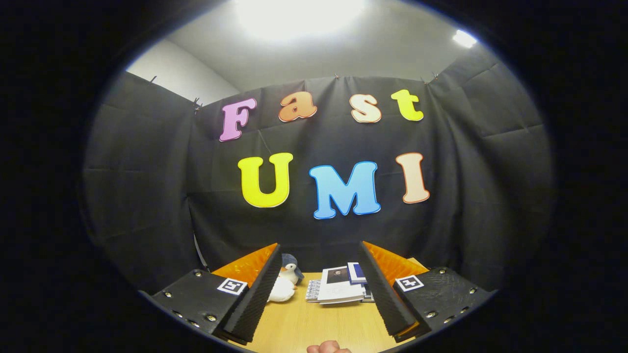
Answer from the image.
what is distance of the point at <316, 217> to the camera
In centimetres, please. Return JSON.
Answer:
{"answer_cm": 75.2}
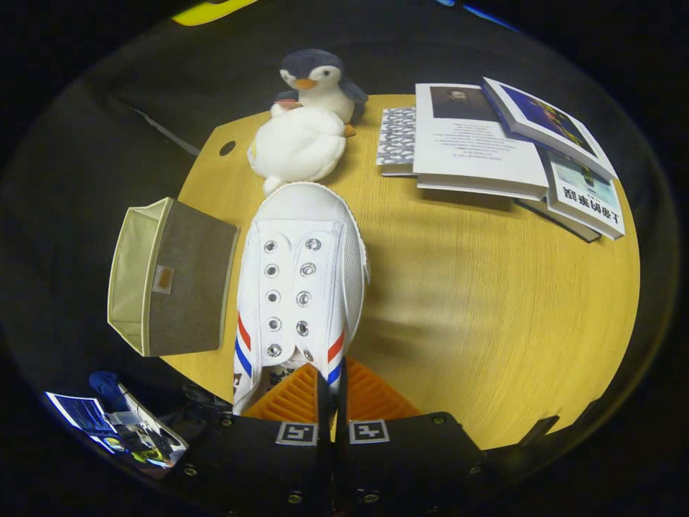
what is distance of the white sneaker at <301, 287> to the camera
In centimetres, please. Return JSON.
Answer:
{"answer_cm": 12.2}
